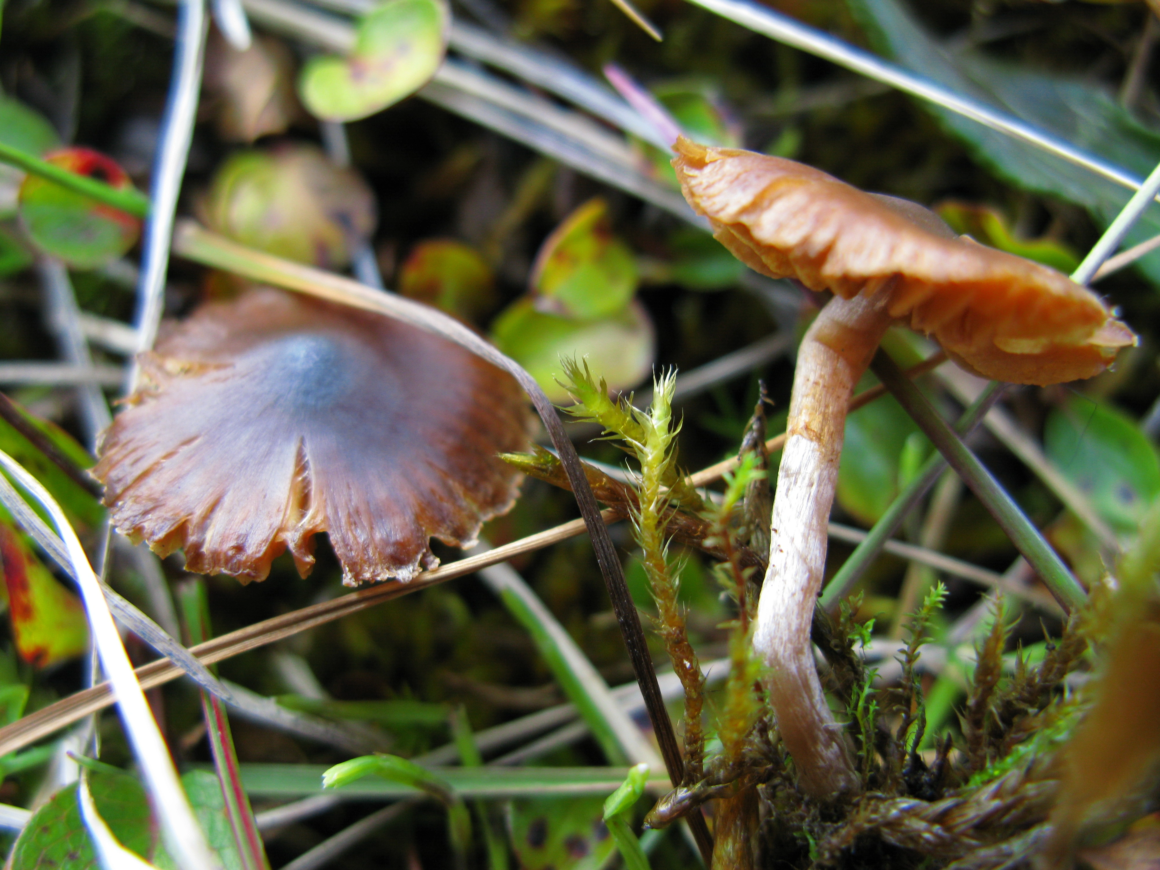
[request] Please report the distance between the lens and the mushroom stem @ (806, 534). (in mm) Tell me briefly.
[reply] The mushroom stem @ (806, 534) sits 55 mm from the camera.
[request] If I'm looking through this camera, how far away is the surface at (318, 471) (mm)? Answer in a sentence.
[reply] The photo places the surface at (318, 471) at a depth of 64 mm.
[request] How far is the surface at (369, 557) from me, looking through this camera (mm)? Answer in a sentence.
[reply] The distance between the lens and the surface at (369, 557) is 61 mm.
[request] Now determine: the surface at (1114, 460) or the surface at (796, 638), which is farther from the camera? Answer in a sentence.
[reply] Of the pair the surface at (1114, 460) and the surface at (796, 638), the one farther out is the surface at (1114, 460).
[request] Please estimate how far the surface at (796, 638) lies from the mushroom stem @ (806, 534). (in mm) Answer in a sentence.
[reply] The surface at (796, 638) and the mushroom stem @ (806, 534) are 7 mm apart.
